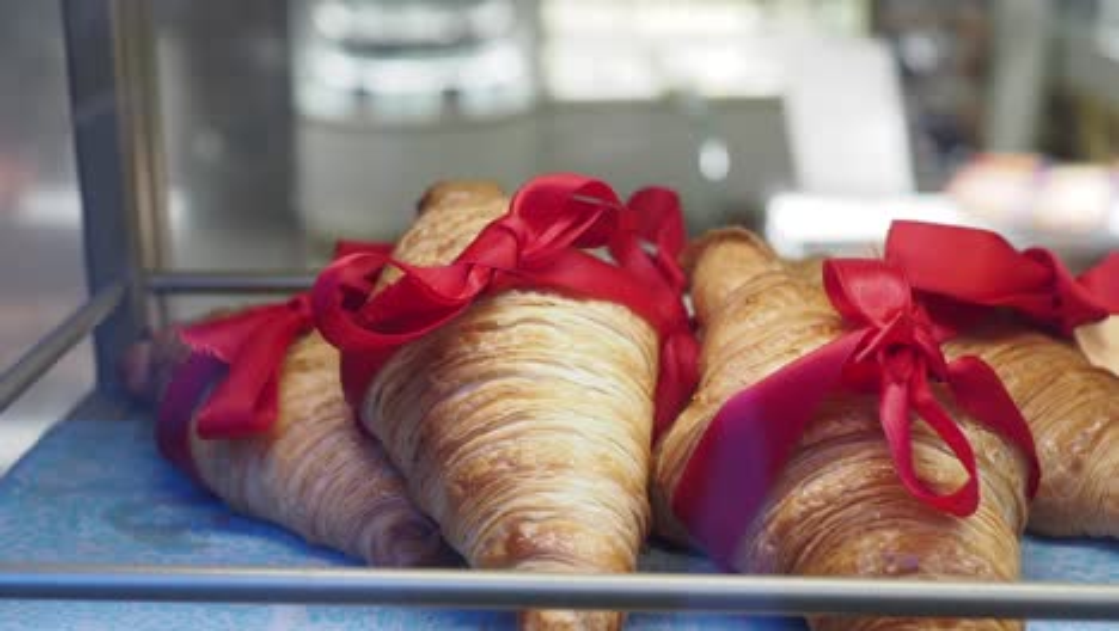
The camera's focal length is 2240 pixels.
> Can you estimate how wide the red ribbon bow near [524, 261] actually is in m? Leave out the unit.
0.111
